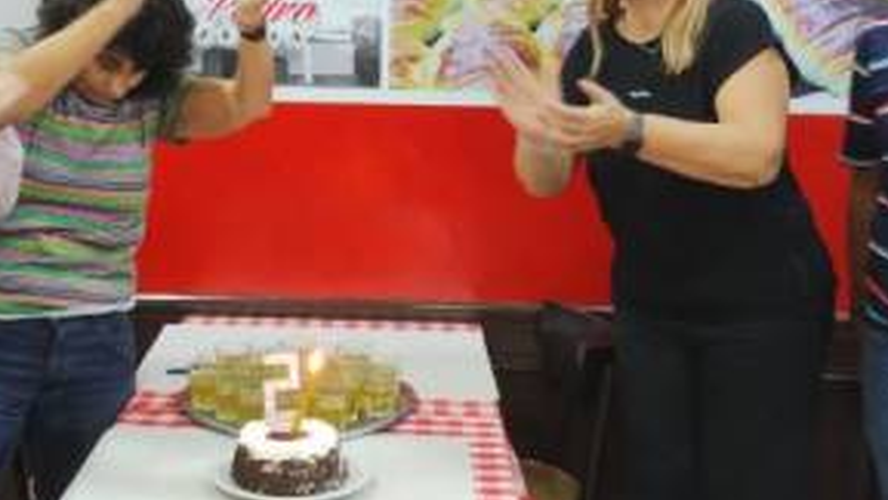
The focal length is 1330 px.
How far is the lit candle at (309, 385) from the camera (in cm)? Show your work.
Endpoints: (312, 346), (311, 420)
Real size ≈ 11.2 cm
Size in pixels = √((312 - 311)² + (420 - 346)²) = 74 px
Distance = focal length × real size / size in pixels = 1330 × 11.2 / 74 = 201.3 cm
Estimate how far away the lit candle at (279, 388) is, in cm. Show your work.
Endpoints: (282, 351), (282, 437)
Real size ≈ 13.3 cm
Size in pixels = 437 - 351 = 86 px
Distance = focal length × real size / size in pixels = 1330 × 13.3 / 86 = 205.7 cm
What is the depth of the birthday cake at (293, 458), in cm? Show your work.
Endpoints: (231, 459), (343, 459)
Real size ≈ 15.8 cm
Size in pixels = 343 - 231 = 112 px
Distance = focal length × real size / size in pixels = 1330 × 15.8 / 112 = 187.6 cm
